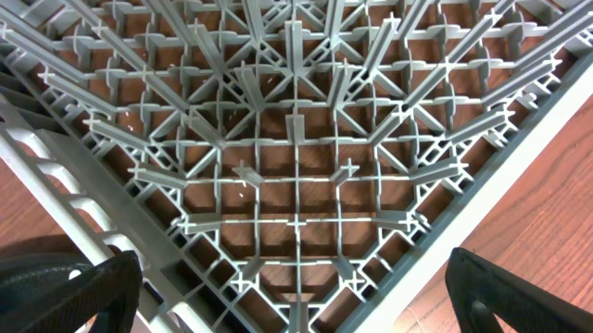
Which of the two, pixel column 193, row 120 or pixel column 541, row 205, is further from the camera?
pixel column 541, row 205

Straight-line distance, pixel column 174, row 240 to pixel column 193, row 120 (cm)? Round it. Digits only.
12

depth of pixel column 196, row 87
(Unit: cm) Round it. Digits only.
31

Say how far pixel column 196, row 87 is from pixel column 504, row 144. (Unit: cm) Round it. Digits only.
31

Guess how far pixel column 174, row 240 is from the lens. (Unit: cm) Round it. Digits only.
28

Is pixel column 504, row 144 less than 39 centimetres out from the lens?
yes

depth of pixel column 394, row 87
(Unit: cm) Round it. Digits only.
29

